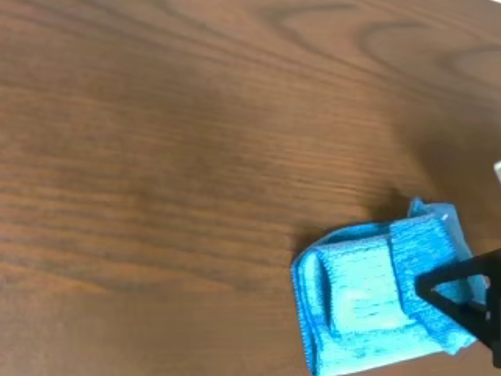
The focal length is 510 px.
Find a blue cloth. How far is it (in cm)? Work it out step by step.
Location: (370, 325)
Edges: (372, 224), (398, 360)
Apparent size = √((398 - 372)² + (360 - 224)²) = 138 px
True size ≈ 11.2 cm
Distance = focal length × true size / apparent size = 510 × 11.2 / 138 = 41.4 cm
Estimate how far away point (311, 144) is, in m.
0.439
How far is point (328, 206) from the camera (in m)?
0.429
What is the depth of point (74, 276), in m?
0.332
